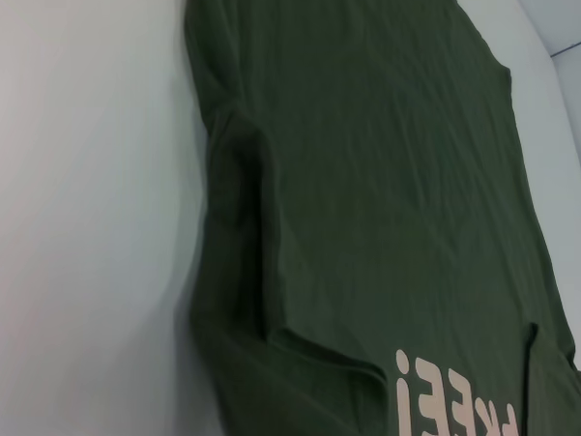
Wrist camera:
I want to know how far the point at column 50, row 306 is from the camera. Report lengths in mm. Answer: 171 mm
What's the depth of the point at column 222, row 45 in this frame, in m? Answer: 0.270 m
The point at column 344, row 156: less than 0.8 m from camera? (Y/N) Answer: Y
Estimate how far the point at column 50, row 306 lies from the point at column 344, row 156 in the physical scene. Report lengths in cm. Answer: 21.2 cm
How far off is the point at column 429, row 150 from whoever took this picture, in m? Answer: 0.465 m
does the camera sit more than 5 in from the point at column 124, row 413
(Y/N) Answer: Y
